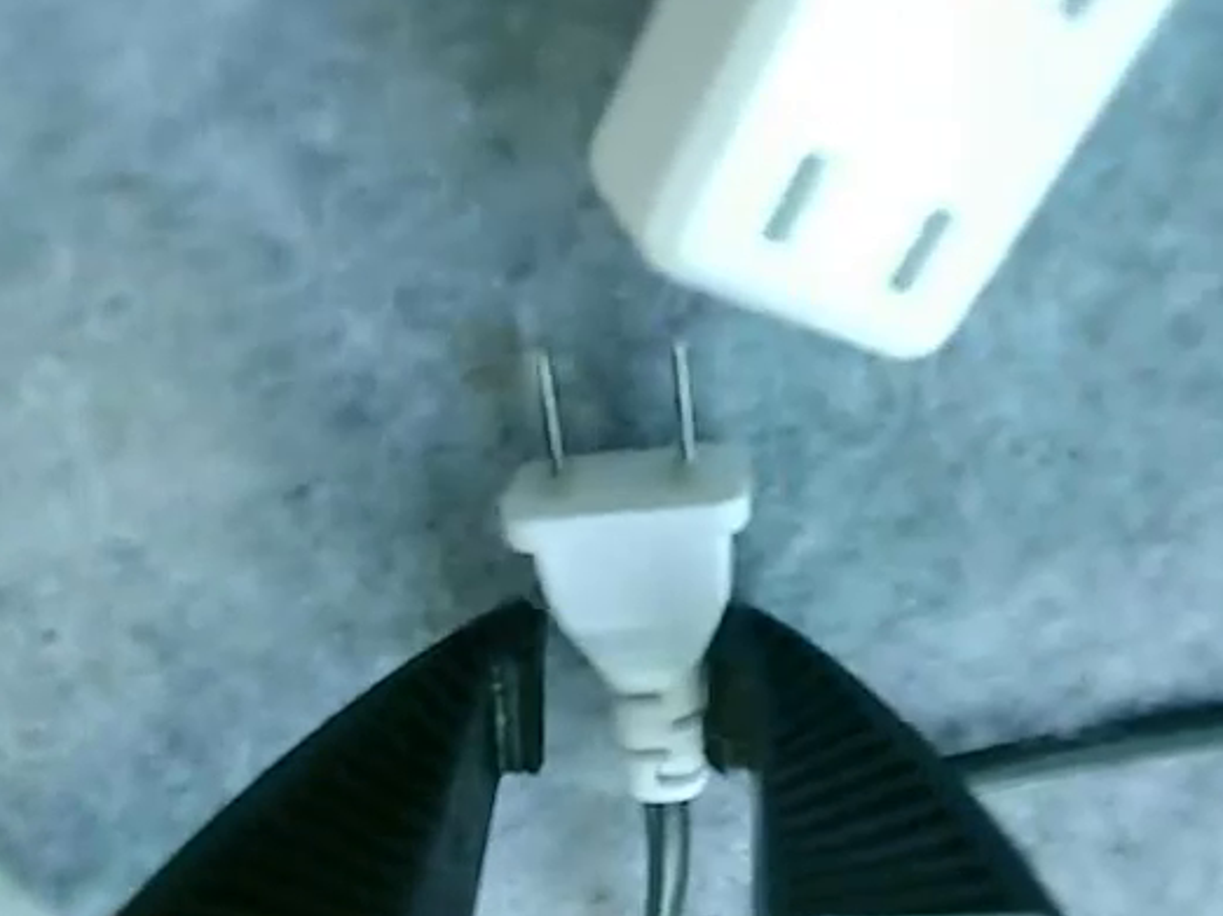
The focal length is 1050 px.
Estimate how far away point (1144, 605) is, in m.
0.11
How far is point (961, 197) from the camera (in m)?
0.09
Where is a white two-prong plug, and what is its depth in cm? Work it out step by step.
Location: (629, 528)
Opposite edges: (520, 551), (730, 586)
Apparent span = sqrt((730 - 520)**2 + (586 - 551)**2) = 213 px
True span ~ 2.2 cm
Distance = focal length * true span / apparent span = 1050 * 2.2 / 213 = 10.8 cm
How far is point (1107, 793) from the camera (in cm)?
12.7
